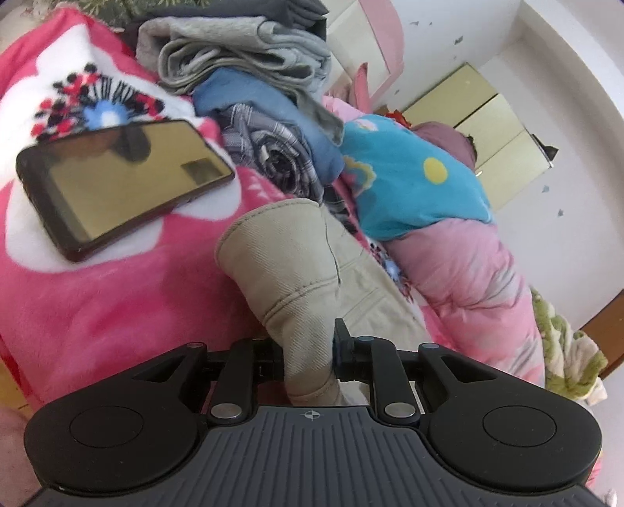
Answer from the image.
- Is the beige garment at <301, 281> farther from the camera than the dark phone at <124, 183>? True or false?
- false
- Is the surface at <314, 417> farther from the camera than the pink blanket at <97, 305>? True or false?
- false
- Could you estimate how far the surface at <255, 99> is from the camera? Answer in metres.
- 0.26 m
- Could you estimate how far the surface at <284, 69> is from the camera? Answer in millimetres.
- 265 mm
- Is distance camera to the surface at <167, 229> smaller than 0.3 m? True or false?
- true
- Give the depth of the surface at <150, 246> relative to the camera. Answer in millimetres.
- 138 mm
